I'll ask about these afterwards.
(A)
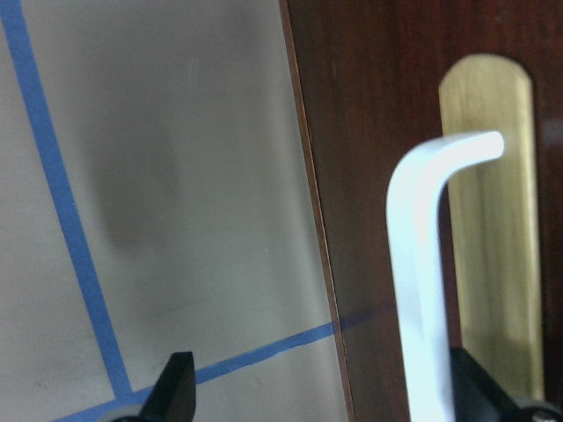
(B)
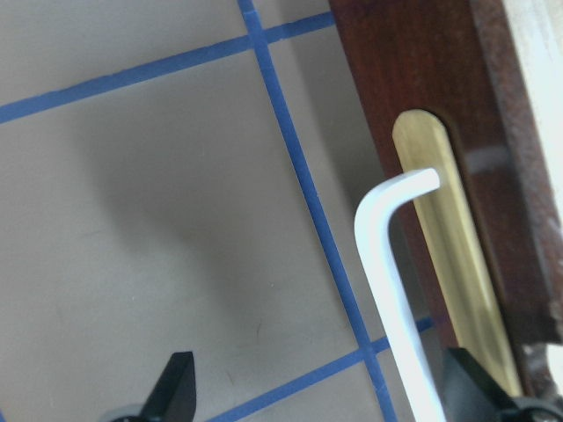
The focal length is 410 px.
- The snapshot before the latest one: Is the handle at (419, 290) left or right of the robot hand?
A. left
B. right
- B
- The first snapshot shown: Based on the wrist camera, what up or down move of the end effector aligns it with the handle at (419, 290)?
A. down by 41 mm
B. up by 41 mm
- B
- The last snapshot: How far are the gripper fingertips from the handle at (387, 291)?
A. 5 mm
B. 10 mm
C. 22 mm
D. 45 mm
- D
